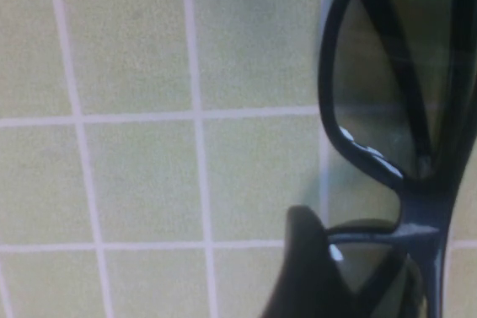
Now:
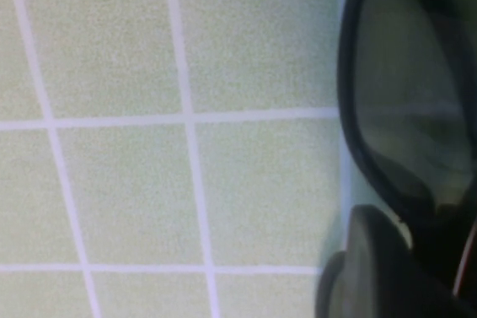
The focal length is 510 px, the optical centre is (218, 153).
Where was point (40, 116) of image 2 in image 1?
[70, 113]
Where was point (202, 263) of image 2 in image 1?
[202, 240]
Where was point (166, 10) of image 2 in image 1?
[184, 27]
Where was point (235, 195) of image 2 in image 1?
[233, 180]
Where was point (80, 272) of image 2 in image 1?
[94, 251]
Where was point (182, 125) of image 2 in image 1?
[191, 120]
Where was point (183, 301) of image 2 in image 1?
[184, 274]
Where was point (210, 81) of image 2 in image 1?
[216, 85]
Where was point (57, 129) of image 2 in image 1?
[84, 124]
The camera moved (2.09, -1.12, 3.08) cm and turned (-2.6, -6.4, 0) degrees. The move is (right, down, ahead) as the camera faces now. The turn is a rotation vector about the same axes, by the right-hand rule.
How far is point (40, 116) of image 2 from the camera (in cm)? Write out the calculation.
Same point in image 1: (70, 113)
Lens distortion: small
Without the rotation = (70, 113) rotated by (2.6, 6.4, 0) degrees = (130, 91)
Shift in x = 130 - 40 = 90 px
Pixels from centre = 130 - 218 = -88 px
Depth = (focal length · move right - pixels from centre · move ahead) / shift = (510 · 2.09 - (-88) · 3.08) / 90 = (1065.9 - (-271.04)) / 90 = 1336.94 / 90 = 14.9 cm
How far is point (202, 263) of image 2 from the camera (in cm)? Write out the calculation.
Same point in image 1: (202, 240)
Lens distortion: small
Without the rotation = (202, 240) rotated by (2.6, 6.4, 0) degrees = (259, 217)
Shift in x = 259 - 202 = 57 px
Pixels from centre = 259 - 218 = 41 px
Depth = (focal length · move right - pixels from centre · move ahead) / shift = (510 · 2.09 - 41 · 3.08) / 57 = (1065.9 - 126.28) / 57 = 939.62 / 57 = 16.5 cm
